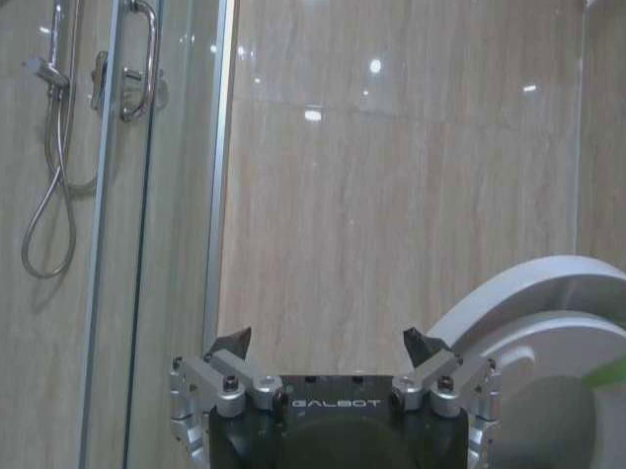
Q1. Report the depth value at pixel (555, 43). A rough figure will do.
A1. Around 97 cm.

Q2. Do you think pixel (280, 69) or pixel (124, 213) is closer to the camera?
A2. Pixel (124, 213).

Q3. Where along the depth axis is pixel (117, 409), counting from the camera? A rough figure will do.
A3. Around 54 cm.

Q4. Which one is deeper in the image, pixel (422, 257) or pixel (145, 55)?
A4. Pixel (422, 257).

